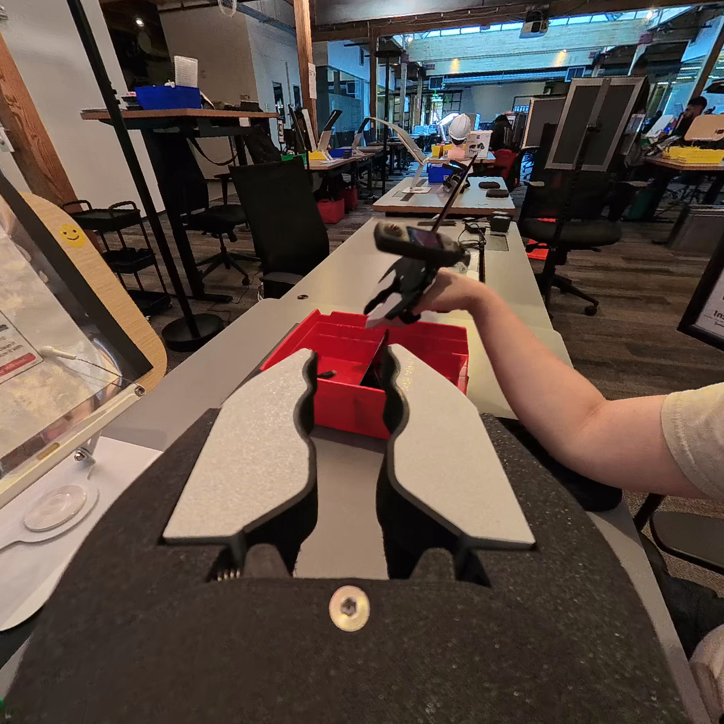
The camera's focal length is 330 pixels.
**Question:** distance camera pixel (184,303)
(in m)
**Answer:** 2.035

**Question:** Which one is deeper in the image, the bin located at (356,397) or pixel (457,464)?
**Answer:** bin located at (356,397)

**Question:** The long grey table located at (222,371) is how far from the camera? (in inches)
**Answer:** 25.7

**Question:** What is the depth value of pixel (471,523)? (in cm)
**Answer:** 6.5

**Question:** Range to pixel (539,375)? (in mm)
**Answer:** 467

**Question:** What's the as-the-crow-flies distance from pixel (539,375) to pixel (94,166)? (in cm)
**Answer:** 595.2

